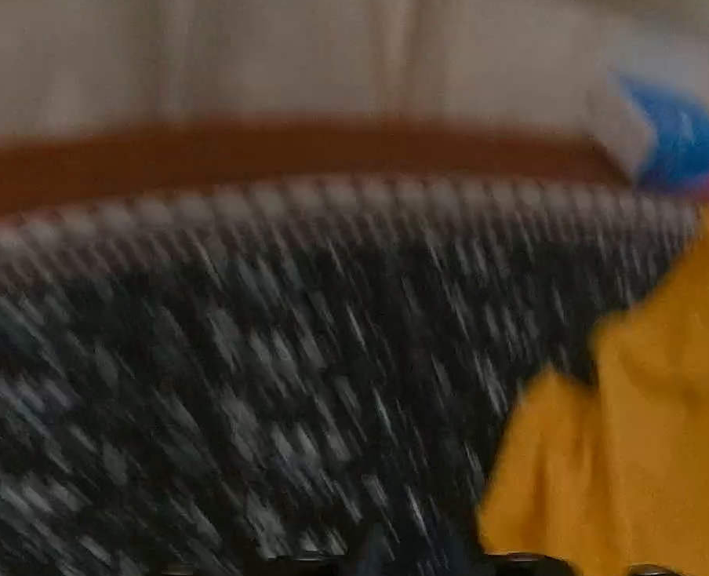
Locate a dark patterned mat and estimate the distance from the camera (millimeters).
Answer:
(159,369), 257 millimeters

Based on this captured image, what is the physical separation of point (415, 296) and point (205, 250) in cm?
11.5

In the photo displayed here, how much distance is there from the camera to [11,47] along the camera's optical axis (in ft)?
0.956

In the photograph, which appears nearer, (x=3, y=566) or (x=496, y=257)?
(x=3, y=566)

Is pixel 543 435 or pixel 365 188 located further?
pixel 365 188

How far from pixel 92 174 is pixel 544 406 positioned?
29.6cm

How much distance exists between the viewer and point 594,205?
0.406 metres

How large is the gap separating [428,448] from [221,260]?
14.3cm

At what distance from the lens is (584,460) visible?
257mm

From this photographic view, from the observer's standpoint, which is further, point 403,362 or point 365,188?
point 365,188

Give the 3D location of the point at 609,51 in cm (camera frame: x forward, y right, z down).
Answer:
(43.6, 20.5, -20.8)

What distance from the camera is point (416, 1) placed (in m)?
0.367

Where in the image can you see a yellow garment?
(708,424)

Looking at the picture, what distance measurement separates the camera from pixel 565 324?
32.1 centimetres

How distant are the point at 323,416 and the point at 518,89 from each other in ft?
1.068

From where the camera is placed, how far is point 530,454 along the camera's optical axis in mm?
258

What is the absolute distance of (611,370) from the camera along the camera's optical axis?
285 mm

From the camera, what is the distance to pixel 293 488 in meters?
0.231

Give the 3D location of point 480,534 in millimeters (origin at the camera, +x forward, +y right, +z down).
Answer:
(232, 53, 104)
